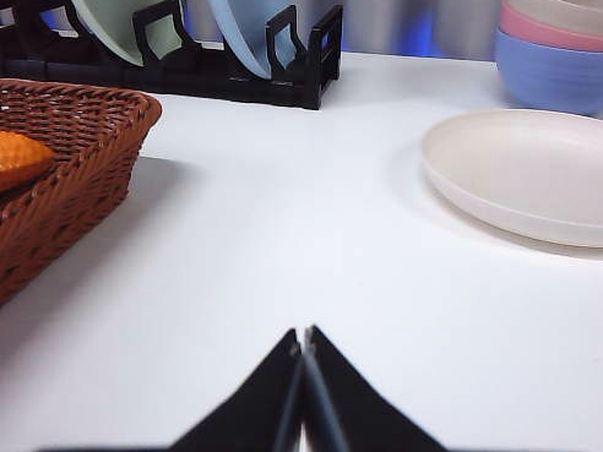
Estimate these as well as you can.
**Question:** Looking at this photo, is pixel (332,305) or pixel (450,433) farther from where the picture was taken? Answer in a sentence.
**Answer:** Pixel (332,305) is farther.

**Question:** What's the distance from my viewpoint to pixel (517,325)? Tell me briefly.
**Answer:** About 298 mm.

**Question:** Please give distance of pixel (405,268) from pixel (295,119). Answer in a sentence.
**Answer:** The distance is about 263 mm.

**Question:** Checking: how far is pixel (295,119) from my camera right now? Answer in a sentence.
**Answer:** The depth is 557 mm.

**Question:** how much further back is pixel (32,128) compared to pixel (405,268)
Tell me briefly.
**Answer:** 82 mm behind.

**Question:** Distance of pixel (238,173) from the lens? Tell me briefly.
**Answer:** Maybe 453 mm.

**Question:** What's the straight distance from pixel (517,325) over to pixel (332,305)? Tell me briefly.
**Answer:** Around 100 mm.

